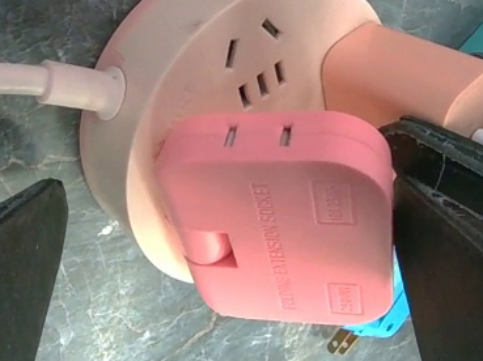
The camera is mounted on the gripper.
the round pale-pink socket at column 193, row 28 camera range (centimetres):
13.7
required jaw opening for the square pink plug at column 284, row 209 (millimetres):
53
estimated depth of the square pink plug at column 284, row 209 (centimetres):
12.8
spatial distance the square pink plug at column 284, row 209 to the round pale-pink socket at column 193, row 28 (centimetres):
4.8
